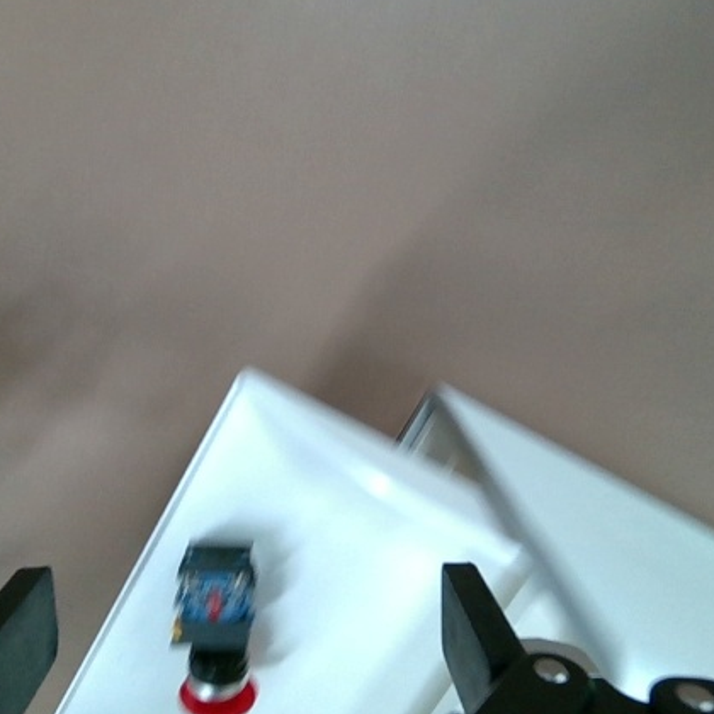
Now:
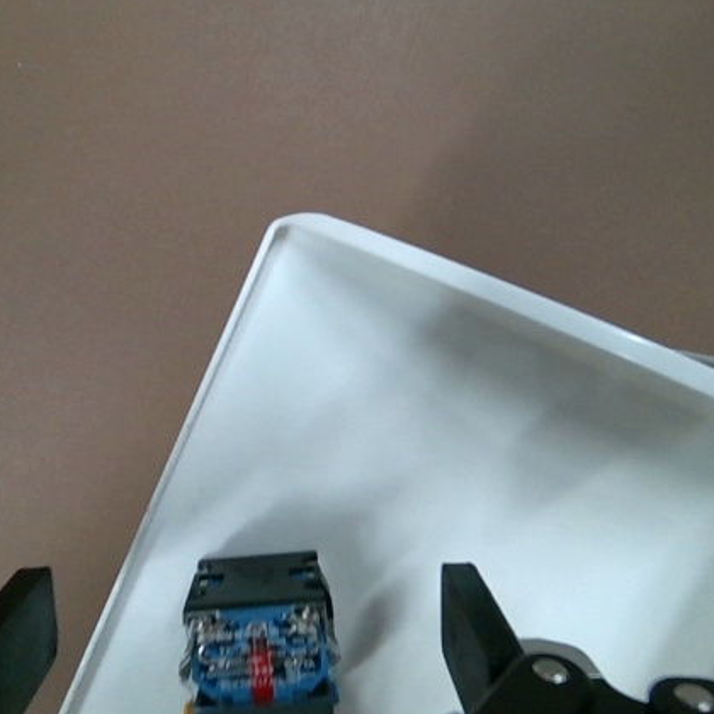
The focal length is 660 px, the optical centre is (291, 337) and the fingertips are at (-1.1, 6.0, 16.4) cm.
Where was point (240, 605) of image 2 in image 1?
[208, 569]
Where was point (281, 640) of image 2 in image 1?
[227, 588]
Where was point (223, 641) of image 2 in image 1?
[197, 587]
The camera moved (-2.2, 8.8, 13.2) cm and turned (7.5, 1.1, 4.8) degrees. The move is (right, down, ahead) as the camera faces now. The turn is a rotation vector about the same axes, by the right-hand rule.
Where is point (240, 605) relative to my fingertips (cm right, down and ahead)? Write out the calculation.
In image 1: (208, 569)
Lens distortion: small
Corrected for the turn = (208, 569) rotated by (-7.5, -1.1, -4.8) degrees = (215, 679)
Disparity in y = 679 − 605 = 74 px
Pixels from centre = 679 − 337 = 342 px
Depth = (focal length × move down − pixels from centre × move ahead) ÷ disparity = (660 × 8.8 − 342 × 13.2) ÷ 74 = (5808 − 4514.4) ÷ 74 = 1293.6 ÷ 74 = 17.5 cm
Right of the camera = (x − centre x) × depth ÷ focal length = (240 − 291) × 17.5 ÷ 660 = -1.4 cm
Down from the camera = (y − centre y) × depth ÷ focal length = (605 − 337) × 17.5 ÷ 660 = 7.1 cm
Offset = (right, down, depth) − fingertips = (-1.4, 7.1, 17.5) − (-1.1, 6.0, 16.4) = (-0.3, 1.1, 1.1) cm
Between the fingers? maybe
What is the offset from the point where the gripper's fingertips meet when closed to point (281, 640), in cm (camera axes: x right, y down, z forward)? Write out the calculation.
In image 1: (227, 588)
Lens distortion: small
Corrected for the turn = (227, 588) rotated by (-7.5, -1.1, -4.8) degrees = (236, 699)
Disparity in y = 699 − 640 = 59 px
Pixels from centre = 699 − 337 = 362 px
Depth = (focal length × move down − pixels from centre × move ahead) ÷ disparity = (660 × 8.8 − 362 × 13.2) ÷ 59 = (5808 − 4778.4) ÷ 59 = 1029.6 ÷ 59 = 17.5 cm
Right of the camera = (x − centre x) × depth ÷ focal length = (281 − 291) × 17.5 ÷ 660 = -0.3 cm
Down from the camera = (y − centre y) × depth ÷ focal length = (640 − 337) × 17.5 ÷ 660 = 8.0 cm
Offset = (right, down, depth) − fingertips = (-0.3, 8.0, 17.5) − (-1.1, 6.0, 16.4) = (0.8, 2.0, 1.1) cm
Between the fingers? no
